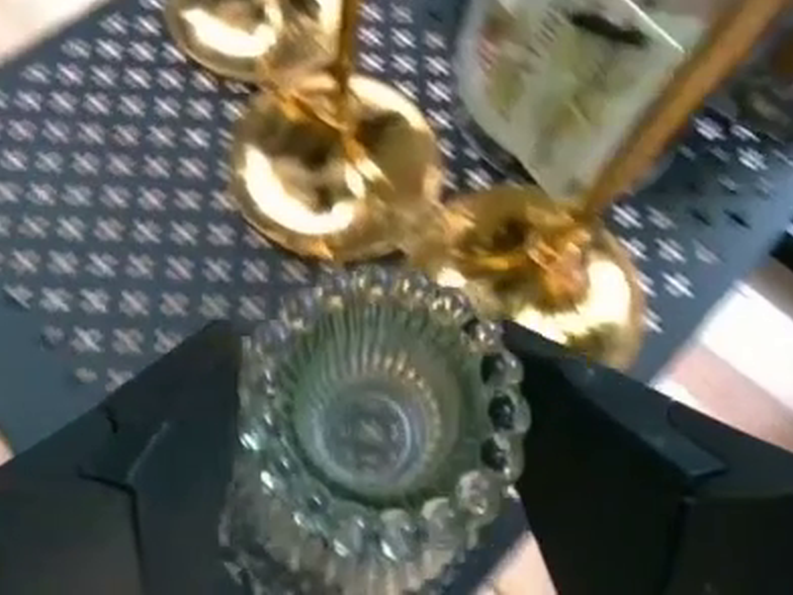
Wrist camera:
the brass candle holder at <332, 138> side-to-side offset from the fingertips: left 0.4 cm
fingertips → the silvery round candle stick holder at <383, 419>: 1.5 cm
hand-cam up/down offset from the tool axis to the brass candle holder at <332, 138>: up 1.5 cm
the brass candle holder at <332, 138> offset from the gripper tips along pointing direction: 9.3 cm
